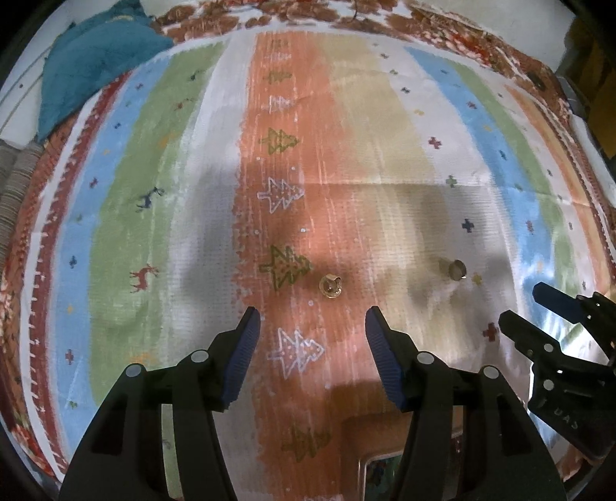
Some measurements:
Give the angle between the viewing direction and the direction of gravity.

about 18 degrees

